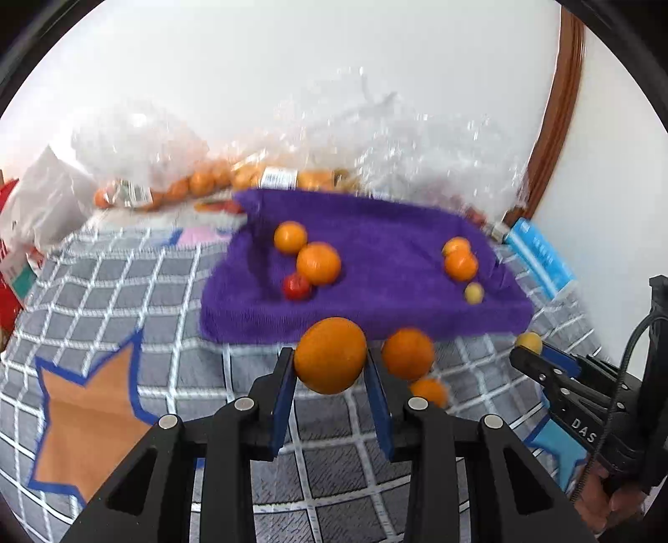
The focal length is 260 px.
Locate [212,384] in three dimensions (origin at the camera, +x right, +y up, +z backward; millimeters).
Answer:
(-79, -64, -153)

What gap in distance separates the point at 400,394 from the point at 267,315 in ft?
0.368

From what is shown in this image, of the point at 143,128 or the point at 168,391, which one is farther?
the point at 143,128

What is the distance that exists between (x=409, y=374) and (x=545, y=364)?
4.21 inches

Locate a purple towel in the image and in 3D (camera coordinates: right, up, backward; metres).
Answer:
(376, 309), at (0.035, -0.015, -0.191)

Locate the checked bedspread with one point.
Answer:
(105,284)

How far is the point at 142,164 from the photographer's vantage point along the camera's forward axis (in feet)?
0.646

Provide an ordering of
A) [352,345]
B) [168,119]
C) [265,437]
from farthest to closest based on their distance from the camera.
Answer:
[168,119]
[352,345]
[265,437]

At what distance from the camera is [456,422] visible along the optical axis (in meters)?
0.070

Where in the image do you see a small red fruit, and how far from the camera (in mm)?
(297, 286), 215 mm

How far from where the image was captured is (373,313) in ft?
0.626

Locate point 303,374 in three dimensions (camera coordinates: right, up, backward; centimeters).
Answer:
(-1.1, -3.6, -10.6)

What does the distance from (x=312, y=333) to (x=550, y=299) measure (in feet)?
1.432

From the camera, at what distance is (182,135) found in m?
0.244

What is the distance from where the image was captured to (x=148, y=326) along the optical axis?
0.174 metres

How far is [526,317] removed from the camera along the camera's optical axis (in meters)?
0.246

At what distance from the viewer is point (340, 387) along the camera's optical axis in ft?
0.352

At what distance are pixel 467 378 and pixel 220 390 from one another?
20.5cm

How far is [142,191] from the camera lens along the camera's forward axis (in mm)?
256

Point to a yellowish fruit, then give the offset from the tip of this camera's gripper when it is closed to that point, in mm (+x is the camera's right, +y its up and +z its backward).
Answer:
(529,343), offset (162, -8, -28)

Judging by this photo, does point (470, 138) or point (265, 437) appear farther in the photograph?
point (470, 138)
